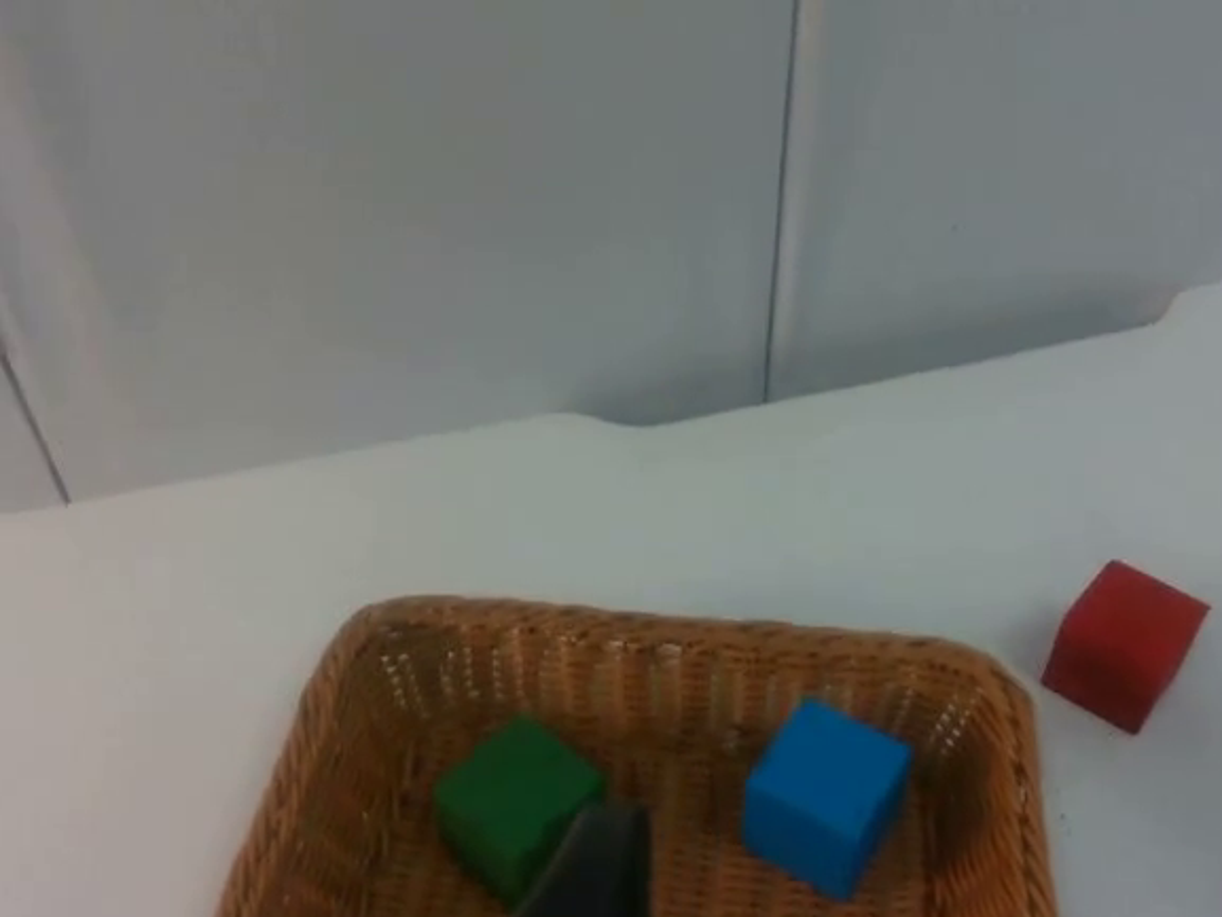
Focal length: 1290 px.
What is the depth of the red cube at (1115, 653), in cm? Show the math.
Physical size ~ 6.7 cm
Opposite edges: (1087, 708), (1156, 579)
Size in pixels = sqrt((1156 - 1087)**2 + (708 - 579)**2) = 146 px
Distance = focal length * physical size / size in pixels = 1290 * 6.7 / 146 = 59.2 cm
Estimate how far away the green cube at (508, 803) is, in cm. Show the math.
Physical size ~ 6.0 cm
Opposite edges: (462, 861), (559, 741)
Size in pixels = sqrt((559 - 462)**2 + (861 - 741)**2) = 154 px
Distance = focal length * physical size / size in pixels = 1290 * 6.0 / 154 = 50.3 cm
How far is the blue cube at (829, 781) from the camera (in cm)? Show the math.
Physical size ~ 6.5 cm
Opposite edges: (783, 866), (861, 725)
Size in pixels = sqrt((861 - 783)**2 + (866 - 725)**2) = 161 px
Distance = focal length * physical size / size in pixels = 1290 * 6.5 / 161 = 52.1 cm
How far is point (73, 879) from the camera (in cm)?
53.6
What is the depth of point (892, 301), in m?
0.784
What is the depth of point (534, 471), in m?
0.718
